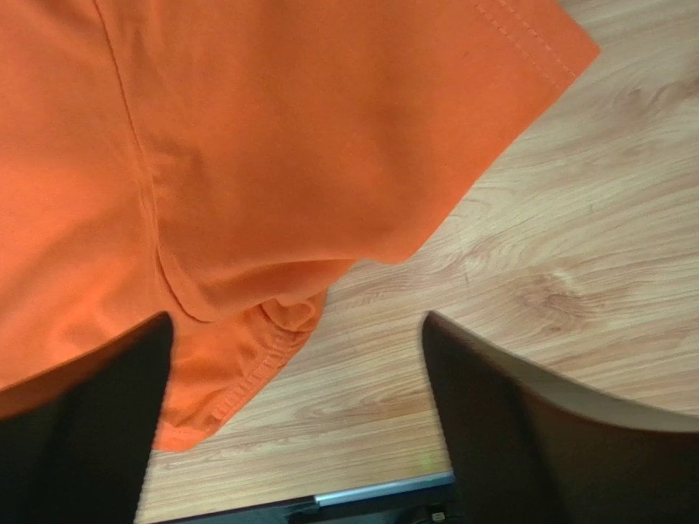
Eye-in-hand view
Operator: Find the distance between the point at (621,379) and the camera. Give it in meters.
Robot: 0.265 m.
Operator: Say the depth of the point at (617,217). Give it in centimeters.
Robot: 21.4 cm.
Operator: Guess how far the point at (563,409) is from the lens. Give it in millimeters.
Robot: 75 mm.
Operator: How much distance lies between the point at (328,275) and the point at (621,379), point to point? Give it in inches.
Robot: 6.8 in.
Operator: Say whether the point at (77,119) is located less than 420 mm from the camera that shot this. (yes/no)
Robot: Yes.
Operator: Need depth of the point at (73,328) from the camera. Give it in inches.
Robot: 8.9 in.
